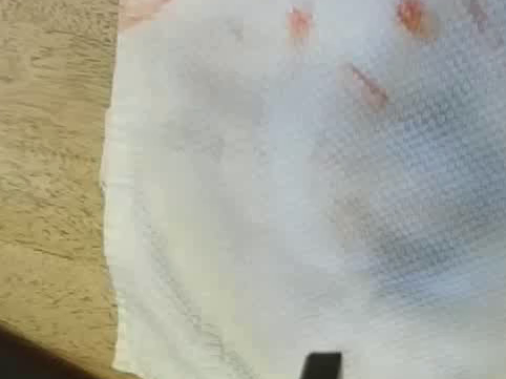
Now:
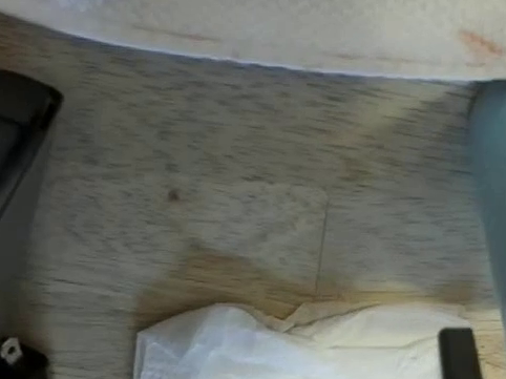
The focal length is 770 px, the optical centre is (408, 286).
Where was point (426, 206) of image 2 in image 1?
out of view
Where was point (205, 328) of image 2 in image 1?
out of view
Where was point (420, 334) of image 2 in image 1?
out of view
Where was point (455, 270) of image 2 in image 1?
out of view
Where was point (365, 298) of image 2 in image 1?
out of view
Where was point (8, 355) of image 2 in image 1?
out of view
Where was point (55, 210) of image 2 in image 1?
out of view
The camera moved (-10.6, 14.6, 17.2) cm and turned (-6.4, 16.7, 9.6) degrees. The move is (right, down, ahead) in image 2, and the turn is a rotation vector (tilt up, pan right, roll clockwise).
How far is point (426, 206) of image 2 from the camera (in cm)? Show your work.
In image 1: out of view, so can't triangulate
Depth ~ 31.3 cm
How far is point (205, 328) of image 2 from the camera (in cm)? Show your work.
In image 1: out of view, so can't triangulate
Depth ~ 31.7 cm
